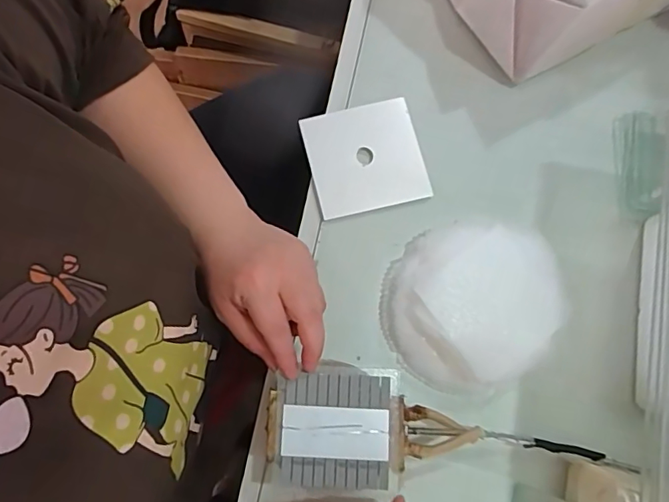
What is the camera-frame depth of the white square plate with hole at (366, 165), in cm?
44.9
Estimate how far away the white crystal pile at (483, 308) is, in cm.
40.9
